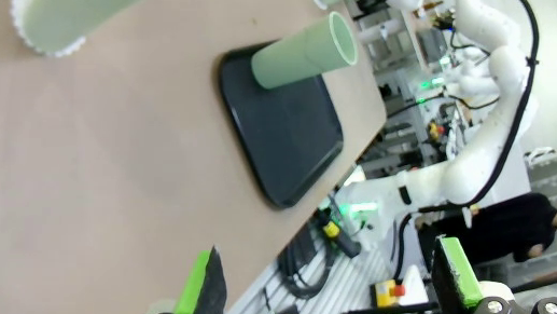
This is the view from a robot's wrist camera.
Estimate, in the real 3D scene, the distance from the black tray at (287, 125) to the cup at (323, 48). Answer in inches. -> approx 7.2 in
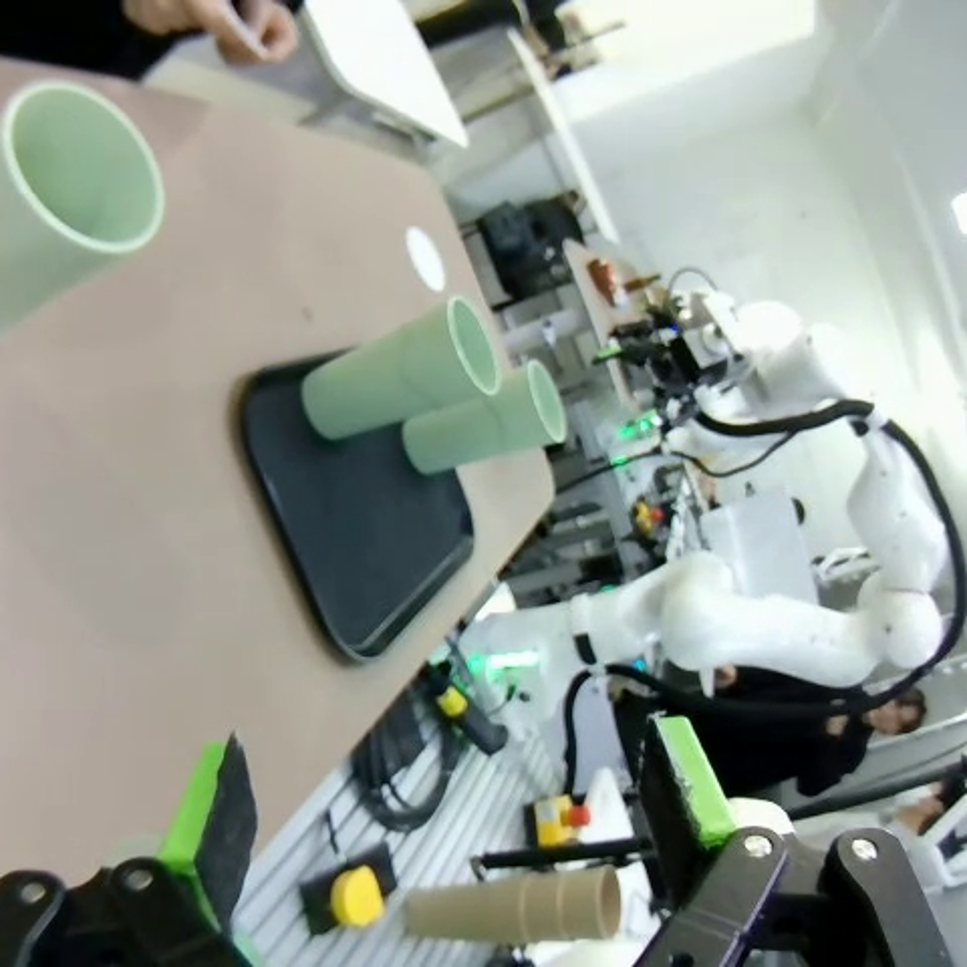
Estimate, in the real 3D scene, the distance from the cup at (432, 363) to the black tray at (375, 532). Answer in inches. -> approx 7.6 in
